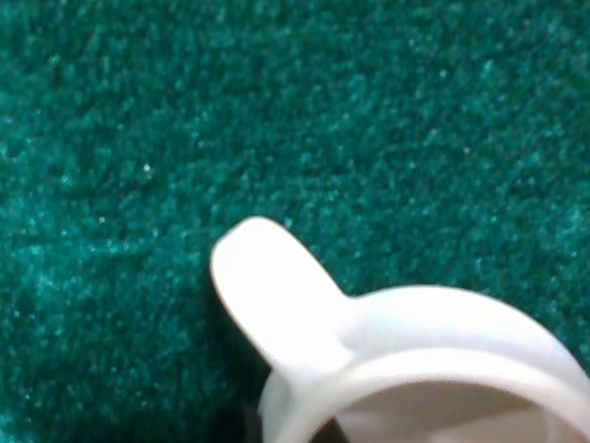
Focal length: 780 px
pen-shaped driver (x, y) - No pen-shaped driver in this image
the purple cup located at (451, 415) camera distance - Not in this picture
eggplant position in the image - Not in the image
